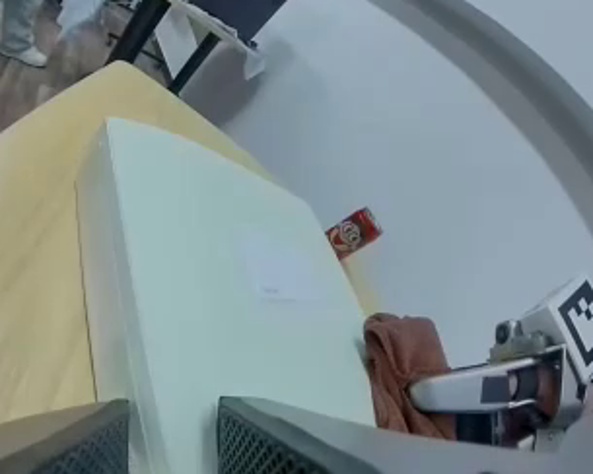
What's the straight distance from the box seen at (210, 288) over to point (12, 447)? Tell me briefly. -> Taking depth into account, the box seen at (210, 288) and point (12, 447) are 0.107 meters apart.
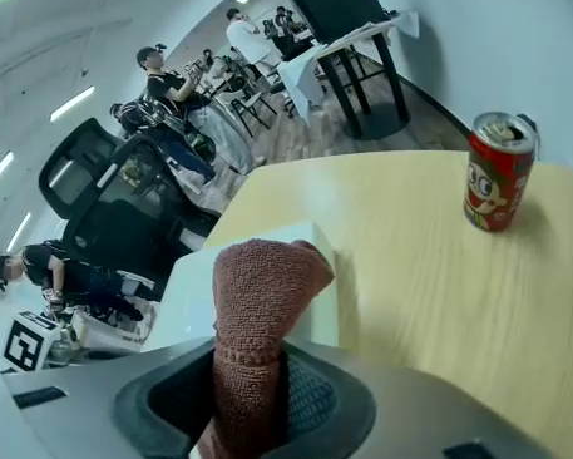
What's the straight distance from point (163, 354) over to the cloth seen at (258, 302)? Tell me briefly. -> Taking depth into account, point (163, 354) and the cloth seen at (258, 302) are 0.050 meters apart.
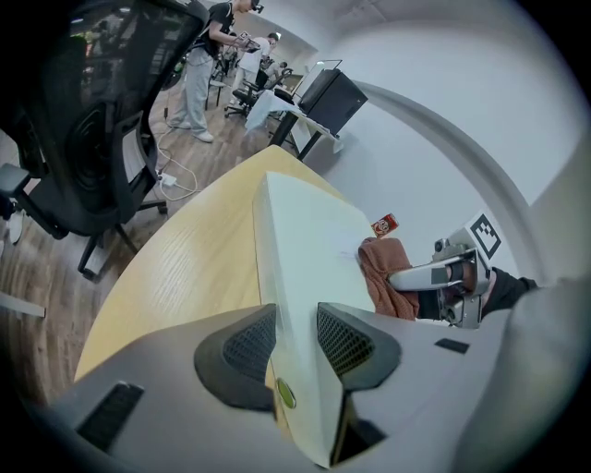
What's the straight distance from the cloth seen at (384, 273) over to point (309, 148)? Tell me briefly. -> Taking depth into account, the cloth seen at (384, 273) and point (309, 148) are 1.816 meters apart.
